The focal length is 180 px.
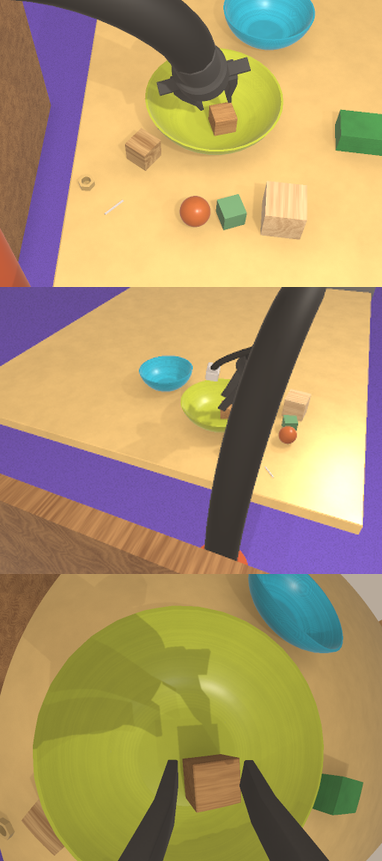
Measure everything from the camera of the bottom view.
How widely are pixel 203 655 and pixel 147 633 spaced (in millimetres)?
45

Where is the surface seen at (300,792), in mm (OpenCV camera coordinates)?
(89, 61, 119)

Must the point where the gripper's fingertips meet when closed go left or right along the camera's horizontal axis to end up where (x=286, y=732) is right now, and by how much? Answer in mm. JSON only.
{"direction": "right", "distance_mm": 70}

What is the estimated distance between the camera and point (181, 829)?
12.4 cm

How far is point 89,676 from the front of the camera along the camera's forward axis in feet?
0.304

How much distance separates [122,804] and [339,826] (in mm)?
342

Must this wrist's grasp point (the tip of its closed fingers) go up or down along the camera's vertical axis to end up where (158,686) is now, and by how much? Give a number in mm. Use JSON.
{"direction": "up", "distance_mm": 55}

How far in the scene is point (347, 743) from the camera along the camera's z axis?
20.8 cm

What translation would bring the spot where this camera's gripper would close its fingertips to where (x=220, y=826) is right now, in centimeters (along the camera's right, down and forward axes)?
(1.4, 5.9, 3.6)

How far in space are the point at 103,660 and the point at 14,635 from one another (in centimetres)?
54.8

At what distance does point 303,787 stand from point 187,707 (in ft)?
0.385

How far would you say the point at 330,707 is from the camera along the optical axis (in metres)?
0.200

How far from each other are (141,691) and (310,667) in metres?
0.211

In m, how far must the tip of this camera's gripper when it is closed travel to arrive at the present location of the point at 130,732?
0.068

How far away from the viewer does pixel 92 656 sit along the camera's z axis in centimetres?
8.7

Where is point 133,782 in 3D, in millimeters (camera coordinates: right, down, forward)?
(-44, 49, 124)

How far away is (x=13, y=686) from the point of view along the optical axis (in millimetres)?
107

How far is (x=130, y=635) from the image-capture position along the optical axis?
9.6cm

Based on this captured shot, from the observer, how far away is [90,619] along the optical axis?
0.132 m

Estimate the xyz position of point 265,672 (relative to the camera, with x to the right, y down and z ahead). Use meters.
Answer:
(0.059, -0.035, 0.129)

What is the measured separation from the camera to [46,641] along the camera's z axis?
0.119 metres

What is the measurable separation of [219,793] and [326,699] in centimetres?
20.6
